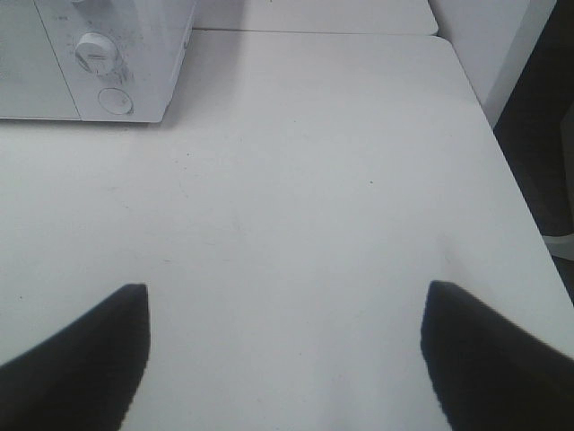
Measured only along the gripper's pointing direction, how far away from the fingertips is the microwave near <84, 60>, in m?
0.362
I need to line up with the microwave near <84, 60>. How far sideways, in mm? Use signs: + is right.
-190
